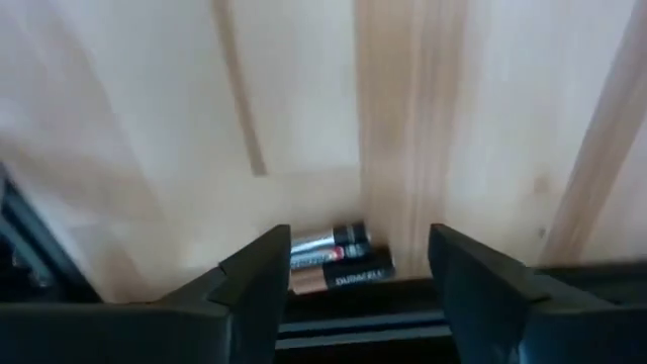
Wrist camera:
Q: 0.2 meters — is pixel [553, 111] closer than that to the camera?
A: yes
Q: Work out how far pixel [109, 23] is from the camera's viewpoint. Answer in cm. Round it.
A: approximately 10 centimeters
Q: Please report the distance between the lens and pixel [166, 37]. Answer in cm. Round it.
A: approximately 11 centimeters
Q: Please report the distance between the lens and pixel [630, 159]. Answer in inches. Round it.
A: approximately 5 inches
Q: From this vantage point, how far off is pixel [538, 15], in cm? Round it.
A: approximately 10 centimeters
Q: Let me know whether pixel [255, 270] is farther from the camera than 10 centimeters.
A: no
